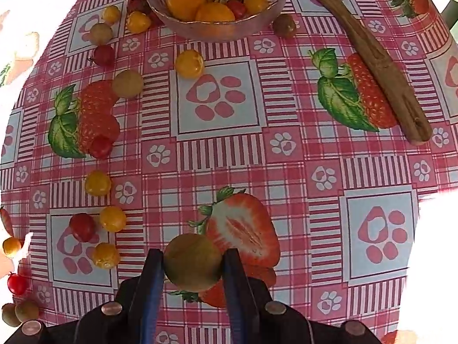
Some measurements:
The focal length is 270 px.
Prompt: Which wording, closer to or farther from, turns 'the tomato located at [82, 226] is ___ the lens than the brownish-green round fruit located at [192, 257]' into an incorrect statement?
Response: Closer to

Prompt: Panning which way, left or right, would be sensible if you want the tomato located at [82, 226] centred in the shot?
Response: Left

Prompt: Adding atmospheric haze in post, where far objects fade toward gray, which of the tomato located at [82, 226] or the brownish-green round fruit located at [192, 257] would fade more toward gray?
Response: The tomato

